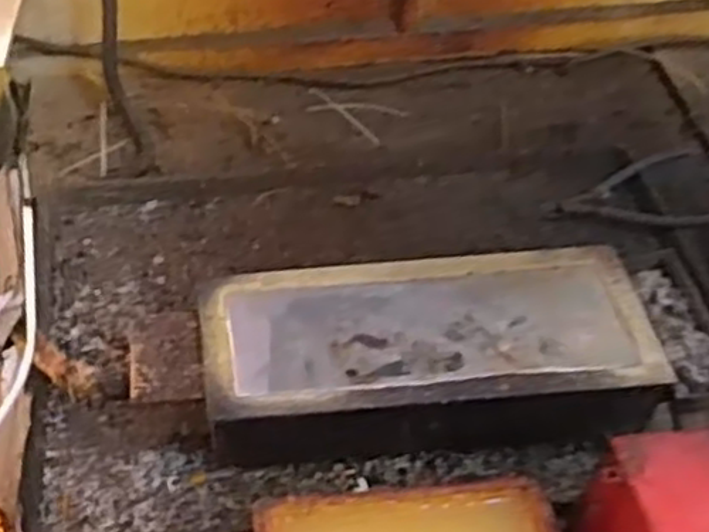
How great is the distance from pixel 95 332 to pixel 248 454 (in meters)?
0.192

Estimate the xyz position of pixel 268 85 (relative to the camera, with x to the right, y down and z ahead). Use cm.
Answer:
(-10.7, -21.4, 112.3)

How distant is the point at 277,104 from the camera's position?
109.8 centimetres

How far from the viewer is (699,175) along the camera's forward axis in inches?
40.61

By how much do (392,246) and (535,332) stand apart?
8.09 inches

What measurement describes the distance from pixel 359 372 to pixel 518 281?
16.5 centimetres

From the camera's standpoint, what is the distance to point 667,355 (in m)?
0.737

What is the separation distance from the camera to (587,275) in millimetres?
786

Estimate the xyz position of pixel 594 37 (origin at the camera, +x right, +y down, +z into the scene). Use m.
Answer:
(0.287, -0.279, 1.224)

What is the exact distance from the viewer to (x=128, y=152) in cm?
100.7

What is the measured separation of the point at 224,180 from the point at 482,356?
0.359 meters

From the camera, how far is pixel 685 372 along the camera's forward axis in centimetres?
72.3

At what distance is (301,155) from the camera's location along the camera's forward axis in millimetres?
1011

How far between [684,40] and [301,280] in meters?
0.714

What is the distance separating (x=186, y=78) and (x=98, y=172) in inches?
7.31

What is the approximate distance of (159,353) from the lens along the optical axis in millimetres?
709

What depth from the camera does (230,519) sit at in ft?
2.252

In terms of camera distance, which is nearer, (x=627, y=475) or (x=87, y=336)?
(x=627, y=475)

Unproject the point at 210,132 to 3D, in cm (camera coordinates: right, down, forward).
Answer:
(-16.0, -14.4, 100.8)
